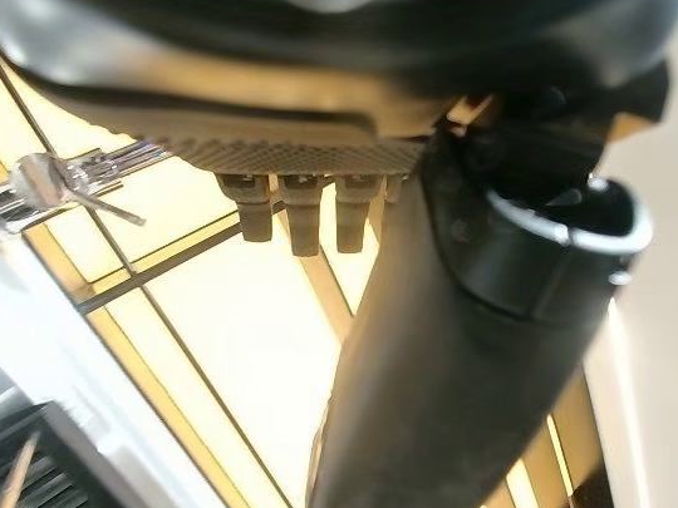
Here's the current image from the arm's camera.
Could you check which is nearer to the camera, the surface at [638, 35] or the surface at [360, 504]? Return JSON. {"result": "surface at [638, 35]"}
Tell me the distance from the camera to the surface at [273, 181]. Measure in centimetres. Return JSON. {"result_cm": 11.9}
I want to know how far the surface at [441, 425] is from the camera. Measure in centimetres. Return JSON. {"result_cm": 6.6}
From this vantage point, how far off is the surface at [337, 136], in centimetres? Return JSON. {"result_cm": 7.5}
Please estimate how far the surface at [337, 136] lies from the surface at [273, 181]. Measure in centimetres. Return JSON. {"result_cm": 4.9}
Not the pixel distance, the real one: how far is the surface at [435, 193] from the surface at [441, 425], in centimetres? Return JSON. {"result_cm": 4.0}
how far away is the surface at [435, 193] from the camera in this shot
Measure in centimetres. Return JSON. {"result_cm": 6.1}
